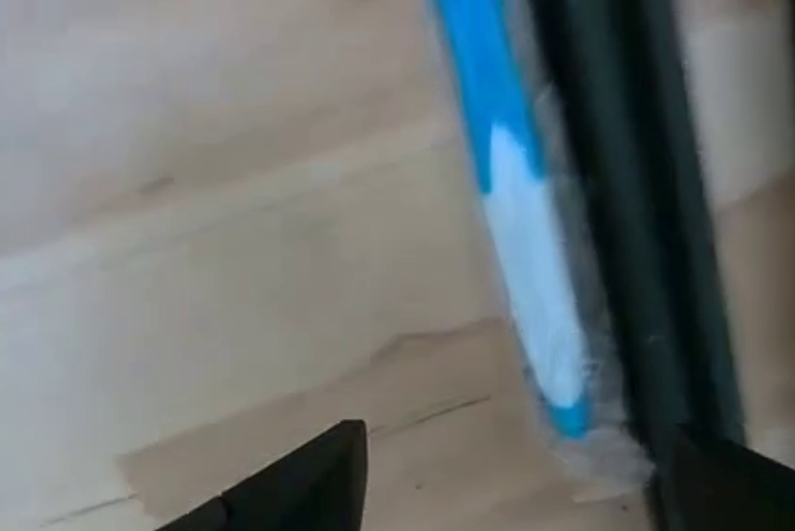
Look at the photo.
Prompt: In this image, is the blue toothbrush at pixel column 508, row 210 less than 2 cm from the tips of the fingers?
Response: no

